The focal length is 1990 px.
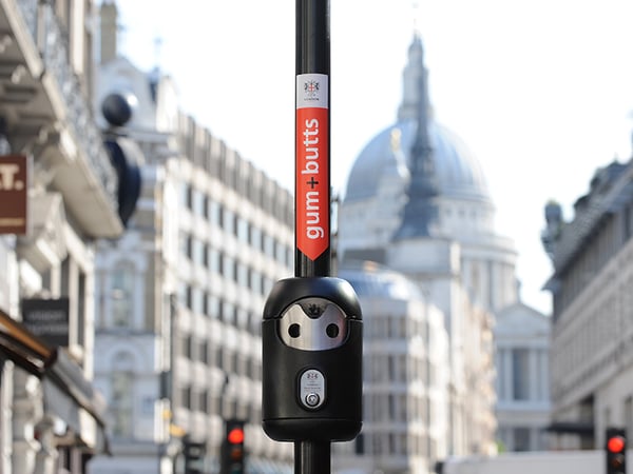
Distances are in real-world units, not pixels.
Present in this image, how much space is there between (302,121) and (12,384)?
2096cm

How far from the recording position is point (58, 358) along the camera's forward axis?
20203 millimetres

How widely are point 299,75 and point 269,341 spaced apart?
1.19 meters

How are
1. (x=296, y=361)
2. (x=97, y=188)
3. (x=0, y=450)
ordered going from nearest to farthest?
(x=296, y=361) → (x=0, y=450) → (x=97, y=188)

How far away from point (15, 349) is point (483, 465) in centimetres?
3681

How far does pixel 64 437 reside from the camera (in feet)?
112

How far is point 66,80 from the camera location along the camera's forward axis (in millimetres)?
29203

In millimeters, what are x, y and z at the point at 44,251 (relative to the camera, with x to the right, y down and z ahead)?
(-4116, 216, 30094)

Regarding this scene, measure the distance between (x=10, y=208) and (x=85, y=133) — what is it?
33.2ft

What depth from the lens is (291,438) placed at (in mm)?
8531

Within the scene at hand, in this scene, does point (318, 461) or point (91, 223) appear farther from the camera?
point (91, 223)

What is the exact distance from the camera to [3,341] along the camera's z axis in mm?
16641

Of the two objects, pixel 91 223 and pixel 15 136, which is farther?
pixel 91 223

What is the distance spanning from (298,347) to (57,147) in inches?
859

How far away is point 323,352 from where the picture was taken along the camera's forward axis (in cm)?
850

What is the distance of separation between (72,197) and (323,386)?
27388 mm

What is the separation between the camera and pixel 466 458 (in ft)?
193

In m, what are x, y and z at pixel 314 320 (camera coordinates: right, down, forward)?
(-0.01, 0.36, 8.48)

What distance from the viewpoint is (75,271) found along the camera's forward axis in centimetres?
3759

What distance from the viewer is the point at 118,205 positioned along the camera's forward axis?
4028 cm

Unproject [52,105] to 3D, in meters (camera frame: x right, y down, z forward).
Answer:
(-3.67, -1.82, 27.55)

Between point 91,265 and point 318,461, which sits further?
point 91,265

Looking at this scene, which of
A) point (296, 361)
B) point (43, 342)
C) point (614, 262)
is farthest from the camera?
point (614, 262)
